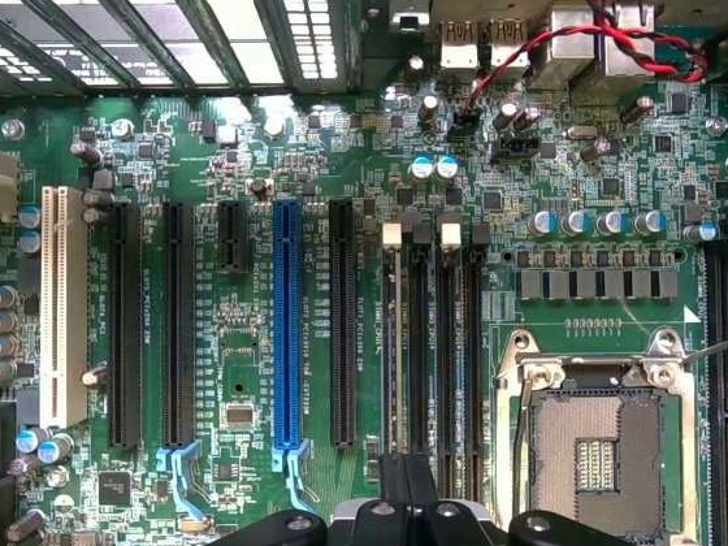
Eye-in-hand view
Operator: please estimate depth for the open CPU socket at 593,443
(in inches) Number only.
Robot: 7.5
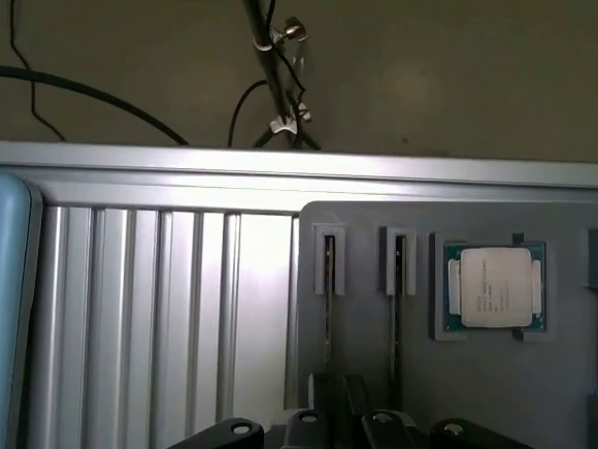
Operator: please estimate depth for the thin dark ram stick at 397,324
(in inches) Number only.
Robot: 8.8
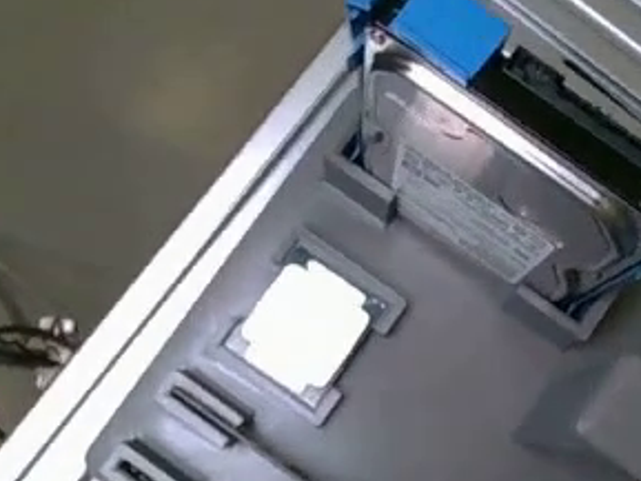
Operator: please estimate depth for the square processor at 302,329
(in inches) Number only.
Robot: 14.2
